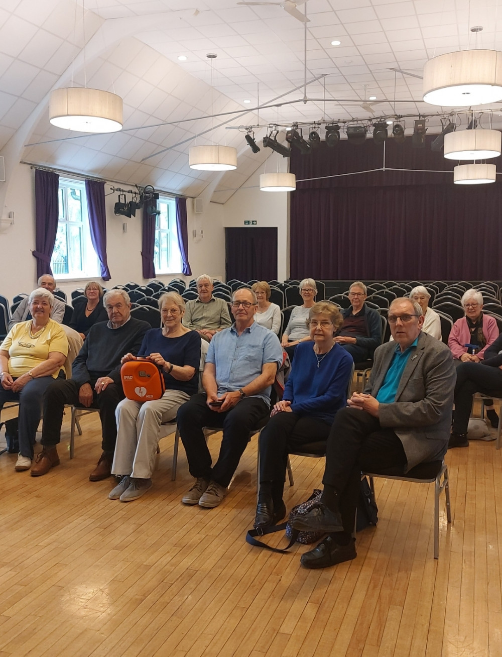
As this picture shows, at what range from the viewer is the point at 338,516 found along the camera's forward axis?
9.52 ft

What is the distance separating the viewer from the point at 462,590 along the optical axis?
8.83ft

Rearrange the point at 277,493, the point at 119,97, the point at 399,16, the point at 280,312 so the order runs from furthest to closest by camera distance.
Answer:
1. the point at 399,16
2. the point at 280,312
3. the point at 119,97
4. the point at 277,493

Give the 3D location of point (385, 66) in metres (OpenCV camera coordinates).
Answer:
(2.29, -4.45, 10.12)

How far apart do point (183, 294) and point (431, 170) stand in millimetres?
8611

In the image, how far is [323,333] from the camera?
3.42 meters

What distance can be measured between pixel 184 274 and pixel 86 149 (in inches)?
206

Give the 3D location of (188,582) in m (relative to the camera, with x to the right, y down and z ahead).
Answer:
(-0.29, 1.19, 2.78)

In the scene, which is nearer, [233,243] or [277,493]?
[277,493]

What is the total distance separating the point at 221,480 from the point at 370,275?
13.0m

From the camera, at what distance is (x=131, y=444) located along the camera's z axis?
3840 millimetres

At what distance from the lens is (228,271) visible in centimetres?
1794

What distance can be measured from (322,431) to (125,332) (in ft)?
5.89

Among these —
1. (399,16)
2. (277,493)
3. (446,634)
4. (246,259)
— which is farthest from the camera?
(246,259)

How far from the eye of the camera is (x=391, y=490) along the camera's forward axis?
12.7 feet

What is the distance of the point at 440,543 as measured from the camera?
3.15m

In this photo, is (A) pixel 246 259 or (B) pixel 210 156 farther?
(A) pixel 246 259

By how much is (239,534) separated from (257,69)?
9.15 m

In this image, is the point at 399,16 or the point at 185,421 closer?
the point at 185,421

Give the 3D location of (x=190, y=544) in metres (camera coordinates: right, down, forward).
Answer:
(-0.32, 1.14, 3.16)

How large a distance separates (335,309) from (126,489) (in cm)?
174

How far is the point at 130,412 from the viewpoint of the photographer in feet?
12.6

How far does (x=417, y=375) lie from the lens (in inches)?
119
